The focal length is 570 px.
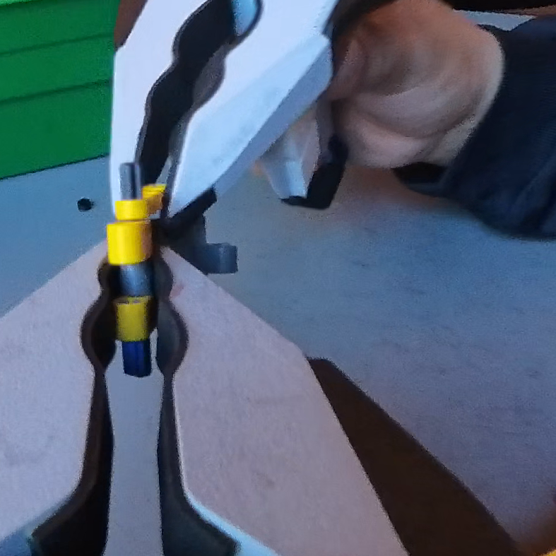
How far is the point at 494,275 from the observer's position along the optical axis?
1.018 feet

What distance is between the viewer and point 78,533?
0.065m

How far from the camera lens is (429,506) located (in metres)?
0.077

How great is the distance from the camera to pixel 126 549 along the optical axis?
0.184 m

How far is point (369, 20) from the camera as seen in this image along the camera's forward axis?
0.715 ft

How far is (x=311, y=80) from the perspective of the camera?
0.528 ft

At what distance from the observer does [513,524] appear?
218mm
